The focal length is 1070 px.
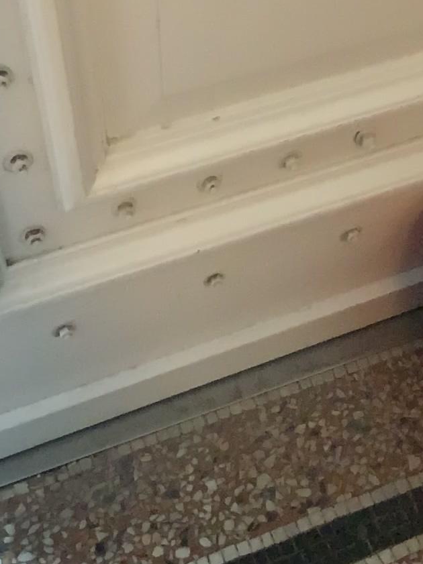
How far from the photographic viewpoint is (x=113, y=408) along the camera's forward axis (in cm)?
133

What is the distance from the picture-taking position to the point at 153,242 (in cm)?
109

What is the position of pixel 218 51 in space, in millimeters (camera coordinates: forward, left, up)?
(945, -6, 206)

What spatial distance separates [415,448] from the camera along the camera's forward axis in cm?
133

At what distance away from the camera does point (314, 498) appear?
4.25 ft

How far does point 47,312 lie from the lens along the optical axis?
1147mm

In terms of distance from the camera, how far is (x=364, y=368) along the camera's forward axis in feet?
4.56

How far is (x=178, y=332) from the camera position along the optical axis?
1.28 meters

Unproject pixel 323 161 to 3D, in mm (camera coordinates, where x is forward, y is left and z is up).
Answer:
(1125, -119, 127)

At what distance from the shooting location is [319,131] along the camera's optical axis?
3.50 ft

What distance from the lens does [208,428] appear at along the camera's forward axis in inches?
53.1
